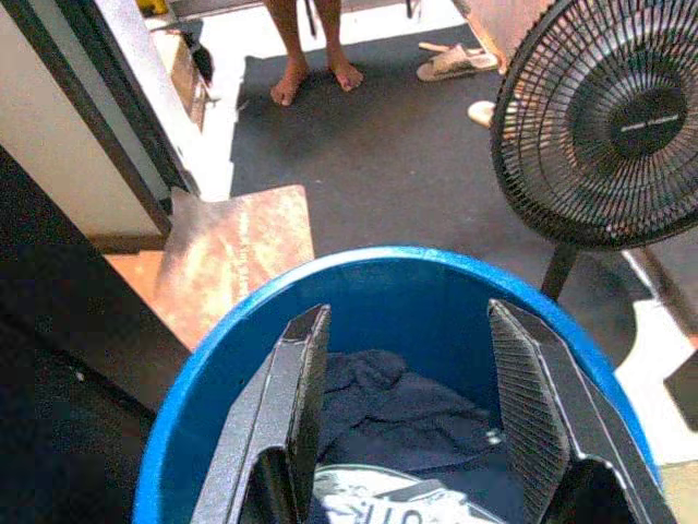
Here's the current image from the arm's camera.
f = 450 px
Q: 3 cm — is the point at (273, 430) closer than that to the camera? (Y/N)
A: N
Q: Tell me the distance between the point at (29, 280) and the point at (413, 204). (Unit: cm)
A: 88.7
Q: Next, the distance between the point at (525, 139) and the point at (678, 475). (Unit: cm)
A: 58.1
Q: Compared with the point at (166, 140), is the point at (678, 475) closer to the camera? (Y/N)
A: Y
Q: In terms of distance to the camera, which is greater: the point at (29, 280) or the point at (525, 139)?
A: point at (525, 139)
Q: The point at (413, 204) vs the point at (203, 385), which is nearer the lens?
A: point at (203, 385)
